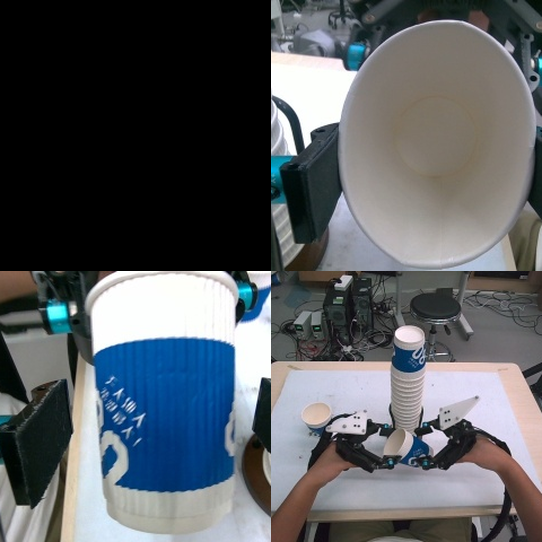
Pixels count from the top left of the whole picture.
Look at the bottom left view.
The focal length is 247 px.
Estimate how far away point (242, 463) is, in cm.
23.8
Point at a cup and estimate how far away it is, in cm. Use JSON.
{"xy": [166, 401], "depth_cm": 8.5}
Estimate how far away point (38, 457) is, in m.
0.08
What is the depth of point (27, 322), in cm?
149.3
